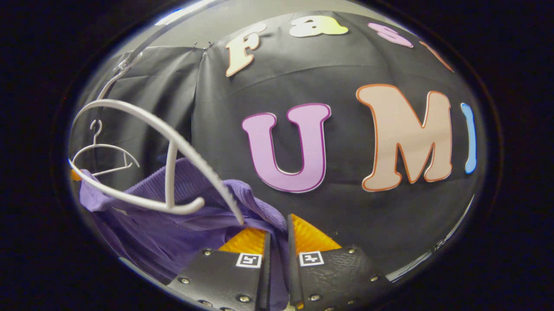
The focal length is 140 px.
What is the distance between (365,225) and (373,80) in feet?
1.55

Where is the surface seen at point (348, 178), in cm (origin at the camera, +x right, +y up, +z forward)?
(18.5, -5.8, 32.7)

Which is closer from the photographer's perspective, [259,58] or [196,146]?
[259,58]

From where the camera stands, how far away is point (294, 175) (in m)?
0.40

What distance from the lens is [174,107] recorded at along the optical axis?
0.49m

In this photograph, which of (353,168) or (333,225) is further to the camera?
(333,225)

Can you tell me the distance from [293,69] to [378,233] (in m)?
0.65

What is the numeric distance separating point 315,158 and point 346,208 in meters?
0.19

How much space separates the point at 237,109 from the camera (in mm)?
477

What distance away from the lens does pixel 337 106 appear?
0.31 metres

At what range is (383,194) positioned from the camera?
0.28 meters

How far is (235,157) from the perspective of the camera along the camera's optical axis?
1.657ft

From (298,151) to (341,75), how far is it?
0.28 m

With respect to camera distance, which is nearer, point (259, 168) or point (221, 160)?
point (259, 168)

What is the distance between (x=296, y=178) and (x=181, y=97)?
0.71 metres

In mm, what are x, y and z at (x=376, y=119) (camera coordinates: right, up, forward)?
(230, 105, 252)

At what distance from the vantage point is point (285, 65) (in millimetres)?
360

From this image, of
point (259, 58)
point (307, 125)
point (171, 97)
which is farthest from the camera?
point (171, 97)

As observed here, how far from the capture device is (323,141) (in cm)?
34.3

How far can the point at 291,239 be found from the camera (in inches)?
3.32

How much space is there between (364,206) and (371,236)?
0.14 m

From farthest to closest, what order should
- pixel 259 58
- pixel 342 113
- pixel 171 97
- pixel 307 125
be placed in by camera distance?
pixel 171 97
pixel 259 58
pixel 307 125
pixel 342 113

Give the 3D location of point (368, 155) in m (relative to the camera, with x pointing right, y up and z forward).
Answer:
(0.225, 0.011, 0.291)
